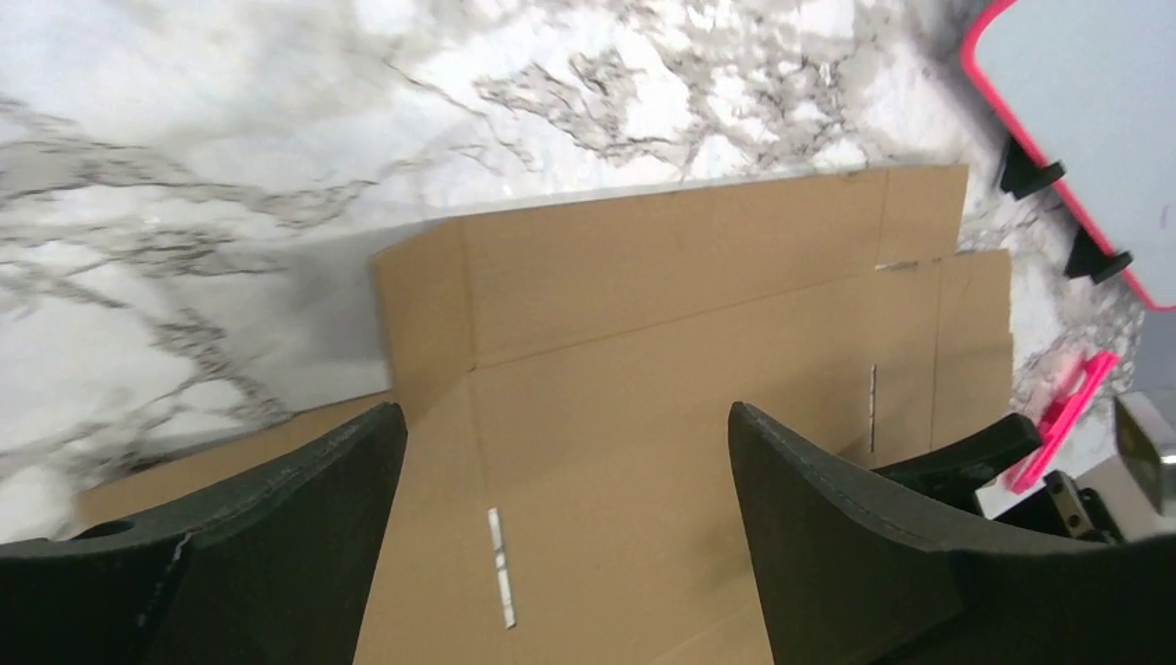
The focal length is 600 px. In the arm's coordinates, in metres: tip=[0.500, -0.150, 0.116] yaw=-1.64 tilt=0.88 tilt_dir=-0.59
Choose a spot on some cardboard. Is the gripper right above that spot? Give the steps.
Cardboard: pixel (590, 319)
Where the gripper would land: (442, 359)
Offset right in the image ≈ 0.065 m
Offset up in the image ≈ 0.013 m
Image right, in the arm's axes = (cos(yaw), sin(yaw)) = (cos(-1.64), sin(-1.64)) = (-0.069, -0.998)
Image up, in the arm's axes = (-sin(yaw), cos(yaw)) = (0.998, -0.069)
Move = offset right · image right + offset up · image up = 0.065 · (-0.069, -0.998) + 0.013 · (0.998, -0.069) = (0.008, -0.066) m
Goal = tip + move = (0.500, -0.150) + (0.008, -0.066) = (0.508, -0.216) m
Distance to move = √(0.008² + (-0.066)²) = 0.066 m
Lined up (within 0.02 m)? 0.066 ≥ 0.02, so no
